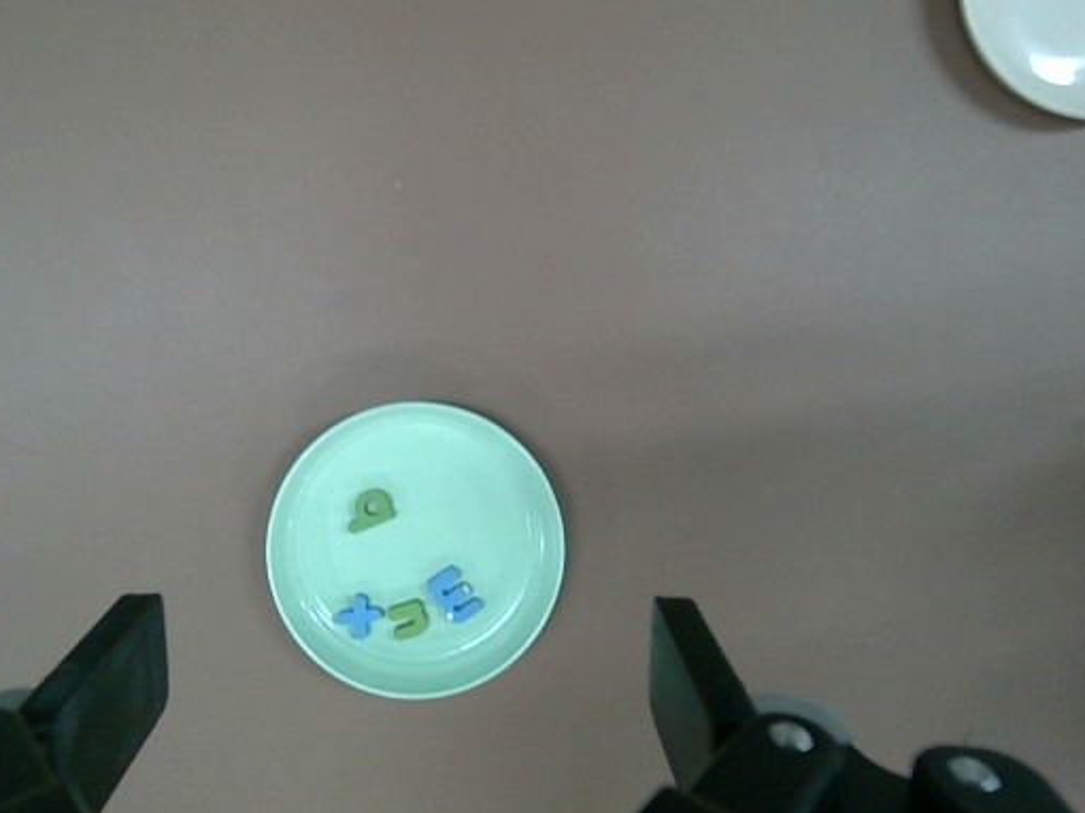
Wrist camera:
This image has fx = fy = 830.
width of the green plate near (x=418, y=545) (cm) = 20.3
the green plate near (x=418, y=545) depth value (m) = 0.576
